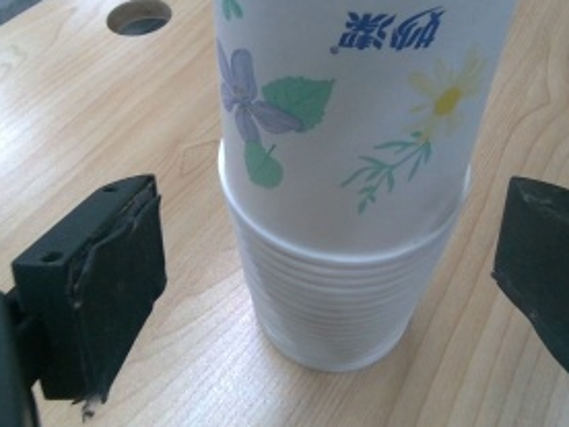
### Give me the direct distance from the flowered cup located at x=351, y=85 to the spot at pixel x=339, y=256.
approximately 4.7 cm

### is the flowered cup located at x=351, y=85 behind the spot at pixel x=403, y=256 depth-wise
no

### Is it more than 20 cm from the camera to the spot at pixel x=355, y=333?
no

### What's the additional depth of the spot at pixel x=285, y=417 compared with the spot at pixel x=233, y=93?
approximately 8.3 cm

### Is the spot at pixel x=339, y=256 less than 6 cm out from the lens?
no

